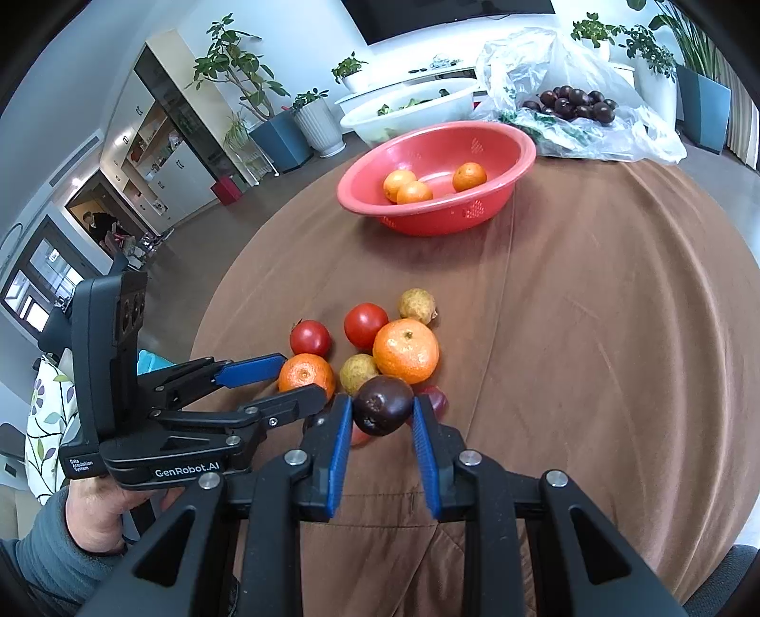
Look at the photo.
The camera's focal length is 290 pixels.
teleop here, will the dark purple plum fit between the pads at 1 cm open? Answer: no
